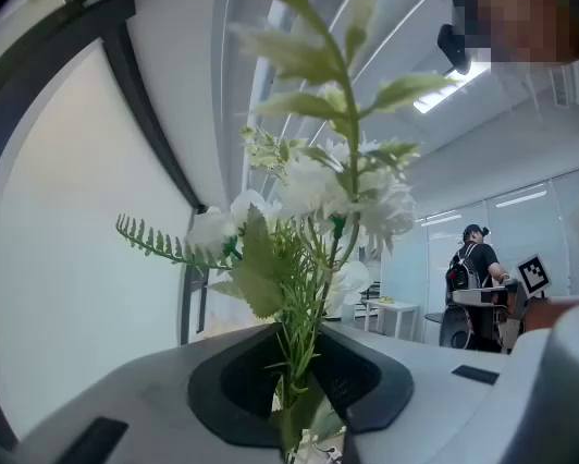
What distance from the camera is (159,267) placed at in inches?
37.69

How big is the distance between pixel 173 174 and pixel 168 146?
0.805 ft

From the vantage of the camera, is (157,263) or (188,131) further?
(157,263)

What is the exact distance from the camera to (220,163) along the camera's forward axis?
923mm

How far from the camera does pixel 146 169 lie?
66.4 centimetres

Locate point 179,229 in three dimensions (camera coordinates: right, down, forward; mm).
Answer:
(-939, -31, 1253)

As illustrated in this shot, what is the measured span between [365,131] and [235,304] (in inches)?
108.27

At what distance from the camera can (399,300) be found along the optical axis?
2.60 metres

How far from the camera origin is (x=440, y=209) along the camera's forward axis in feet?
7.04

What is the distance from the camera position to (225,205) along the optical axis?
5.080 ft

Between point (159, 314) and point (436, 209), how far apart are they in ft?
12.45

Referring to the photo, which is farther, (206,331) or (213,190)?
(213,190)

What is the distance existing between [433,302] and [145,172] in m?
3.58

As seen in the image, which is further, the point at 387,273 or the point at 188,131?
the point at 387,273

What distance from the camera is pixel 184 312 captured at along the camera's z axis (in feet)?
4.30

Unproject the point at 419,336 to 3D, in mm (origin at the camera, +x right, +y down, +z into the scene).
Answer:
(2144, 1689, 1973)

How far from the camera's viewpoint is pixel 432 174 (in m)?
2.28
